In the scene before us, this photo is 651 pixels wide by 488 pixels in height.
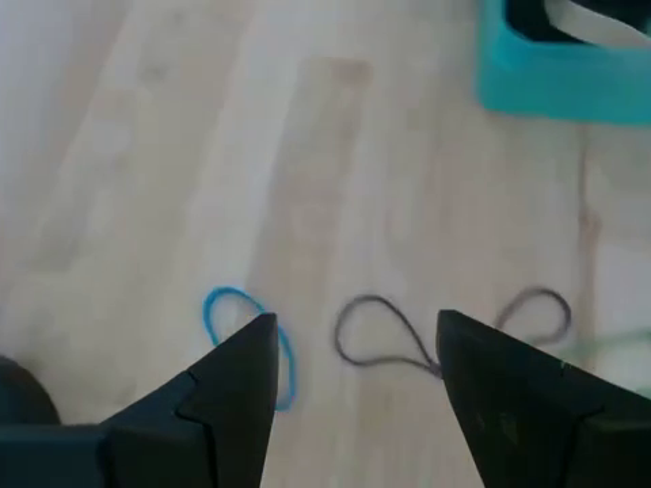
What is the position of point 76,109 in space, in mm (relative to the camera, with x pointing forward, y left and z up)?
(299, 172, 93)

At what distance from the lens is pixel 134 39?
0.317 metres

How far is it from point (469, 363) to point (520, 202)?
0.205m

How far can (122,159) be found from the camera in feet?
0.933

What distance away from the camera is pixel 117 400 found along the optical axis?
234 millimetres

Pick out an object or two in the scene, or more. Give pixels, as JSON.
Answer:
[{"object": "small blue band", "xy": [232, 319]}, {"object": "dark band", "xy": [385, 332]}]

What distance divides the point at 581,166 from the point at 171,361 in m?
0.269

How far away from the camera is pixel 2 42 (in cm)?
32.1

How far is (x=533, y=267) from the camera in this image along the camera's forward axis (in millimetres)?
252

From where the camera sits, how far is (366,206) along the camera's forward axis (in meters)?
0.268

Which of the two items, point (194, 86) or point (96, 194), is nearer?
point (96, 194)

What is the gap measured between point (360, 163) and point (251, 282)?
101mm

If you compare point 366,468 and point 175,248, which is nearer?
point 366,468

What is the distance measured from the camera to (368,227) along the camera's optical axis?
0.263 metres

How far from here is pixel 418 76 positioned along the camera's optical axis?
299 millimetres

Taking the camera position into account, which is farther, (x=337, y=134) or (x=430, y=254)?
(x=337, y=134)

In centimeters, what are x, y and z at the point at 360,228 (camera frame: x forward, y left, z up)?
(26.3, -2.0, 0.9)

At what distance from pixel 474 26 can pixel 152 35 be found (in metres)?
0.231
